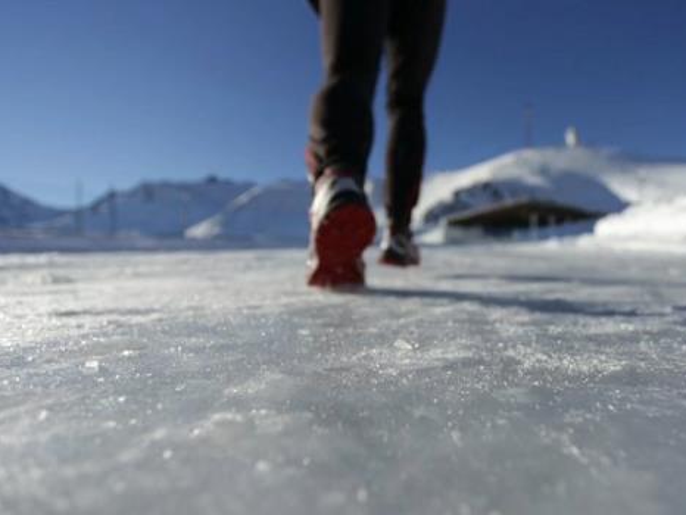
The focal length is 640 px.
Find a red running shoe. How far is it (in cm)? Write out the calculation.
Pixel: (339, 231)
Endpoints: (336, 287), (340, 172)
Size in the image = √((340 − 336)² + (287 − 172)²) = 115 px
True size ≈ 24.0 cm
Depth = focal length × true size / size in the image = 640 × 24.0 / 115 = 133.6 cm
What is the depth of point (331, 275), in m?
1.39
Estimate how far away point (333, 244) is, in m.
1.35
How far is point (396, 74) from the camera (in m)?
1.62
